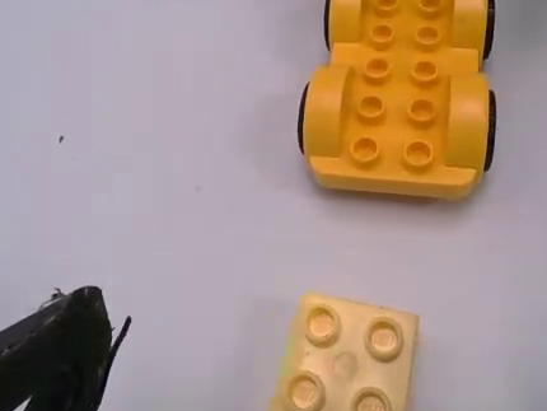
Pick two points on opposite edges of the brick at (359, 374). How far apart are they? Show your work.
Actual size ≈ 3.2 cm
Edge pixels: (282, 364), (410, 381)
Size in the image = sqrt((410 - 282)^2 + (381 - 364)^2) = 129 px
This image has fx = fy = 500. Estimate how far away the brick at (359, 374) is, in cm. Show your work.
Depth = focal length * actual size / size in the image = 500 * 3.2 / 129 = 12.4 cm
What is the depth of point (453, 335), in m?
0.142
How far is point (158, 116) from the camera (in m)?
0.196
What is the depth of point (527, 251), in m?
0.153
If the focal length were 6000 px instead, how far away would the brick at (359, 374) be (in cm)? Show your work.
Depth = focal length * actual size / size in the image = 6000 * 3.2 / 129 = 148.8 cm
